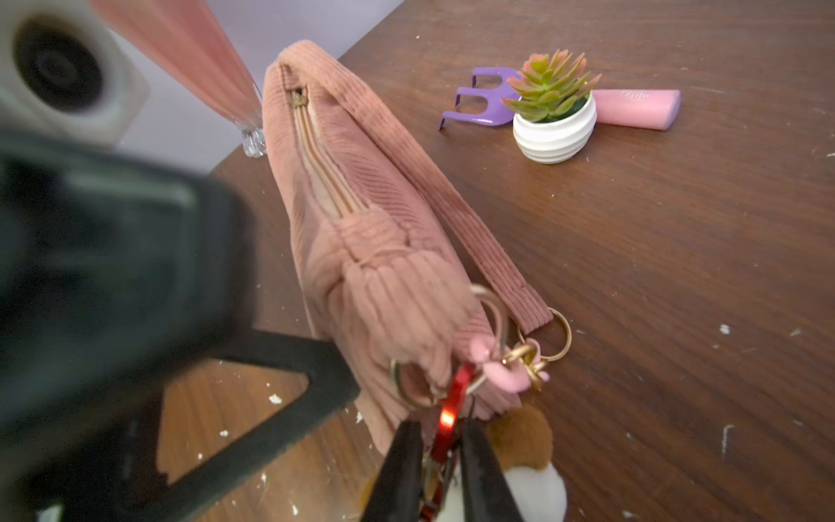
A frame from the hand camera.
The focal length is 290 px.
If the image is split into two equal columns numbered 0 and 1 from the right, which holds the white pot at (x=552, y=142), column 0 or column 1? column 0
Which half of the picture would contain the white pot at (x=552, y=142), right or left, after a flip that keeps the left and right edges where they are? right
